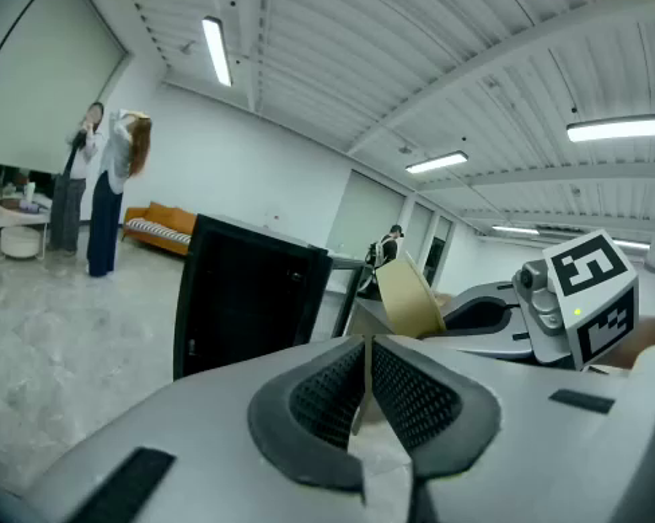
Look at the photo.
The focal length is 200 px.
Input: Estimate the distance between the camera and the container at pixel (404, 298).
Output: 0.181 metres
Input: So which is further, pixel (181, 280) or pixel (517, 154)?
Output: pixel (517, 154)
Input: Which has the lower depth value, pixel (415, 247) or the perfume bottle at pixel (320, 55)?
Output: There isn't a perfume bottle in this view.
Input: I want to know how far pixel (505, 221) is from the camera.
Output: 3.612 metres
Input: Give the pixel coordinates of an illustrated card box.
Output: The camera can't see the illustrated card box from here.
